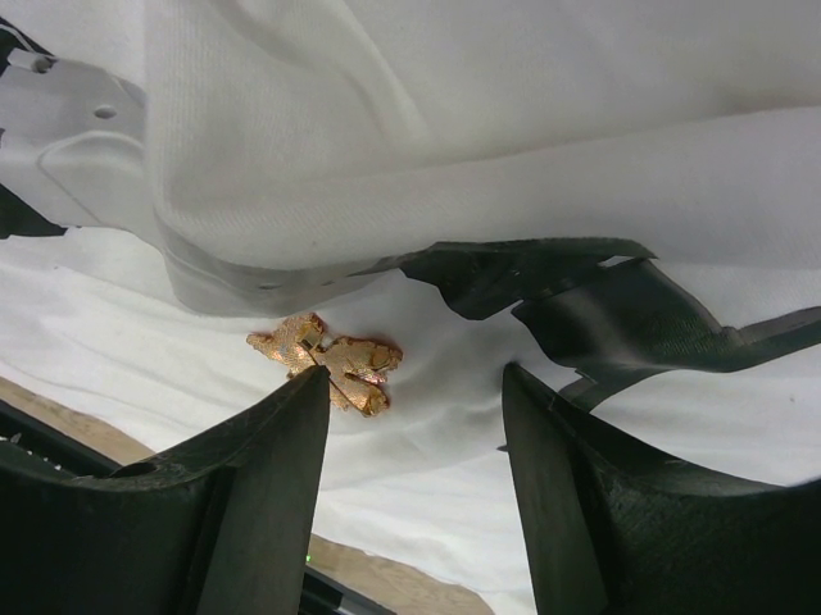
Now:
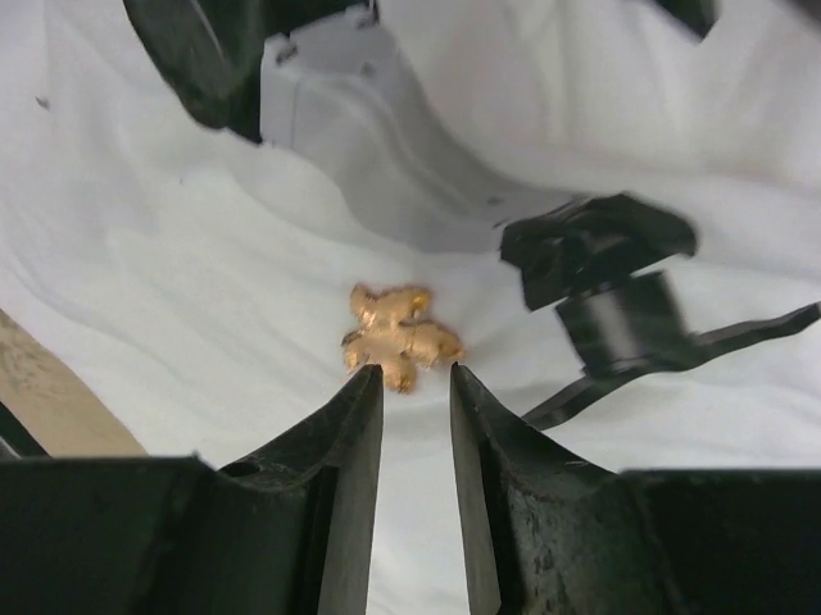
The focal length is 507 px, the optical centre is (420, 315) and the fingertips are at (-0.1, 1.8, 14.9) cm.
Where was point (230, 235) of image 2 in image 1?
[129, 305]
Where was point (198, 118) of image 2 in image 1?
out of view
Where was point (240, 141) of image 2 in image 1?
[36, 239]
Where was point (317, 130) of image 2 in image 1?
[106, 197]
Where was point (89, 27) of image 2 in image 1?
out of view
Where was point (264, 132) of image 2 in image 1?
[58, 221]
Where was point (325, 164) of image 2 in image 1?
[146, 230]
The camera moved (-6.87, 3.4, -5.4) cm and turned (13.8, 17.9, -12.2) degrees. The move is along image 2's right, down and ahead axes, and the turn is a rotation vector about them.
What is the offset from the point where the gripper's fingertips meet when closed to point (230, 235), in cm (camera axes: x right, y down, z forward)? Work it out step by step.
Match in image 1: (129, 305)
Lens distortion: small
With the camera's turn undone = (129, 305) rotated by (-13.8, -17.9, 12.2) degrees = (-145, 343)
Parallax in x = -145 - 230 = -375 px
Pixels from centre = -145 - 420 = -565 px
Depth = (focal length * move right - pixels from centre * move ahead) / parallax = (507 * (-6.87) - (-565) * (-5.4)) / (-375) = (-3483.09 - 3051) / (-375) = -6534.09 / (-375) = 17.4 cm
Right of the camera = (x - centre x) * depth / focal length = (230 - 420) * 17.4 / 507 = -6.5 cm
Down from the camera = (y - centre y) * depth / focal length = (235 - 315) * 17.4 / 507 = -2.7 cm
Offset = (right, down, depth) - fingertips = (-6.5, -2.7, 17.4) - (-0.1, 1.8, 14.9) = (-6.4, -4.5, 2.5) cm
Between the fingers? no
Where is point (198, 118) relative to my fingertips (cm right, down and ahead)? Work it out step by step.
Match in image 1: out of view, so can't triangulate
Depth ≈ 13.8 cm
Right of the camera = (x - centre x) * depth / focal length = (198 - 420) * 13.8 / 507 = -6.0 cm
Down from the camera = (y - centre y) * depth / focal length = (118 - 315) * 13.8 / 507 = -5.4 cm
Offset = (right, down, depth) - fingertips = (-6.0, -5.4, 13.8) - (-0.1, 1.8, 14.9) = (-5.9, -7.2, -1.1) cm
Between the fingers? no
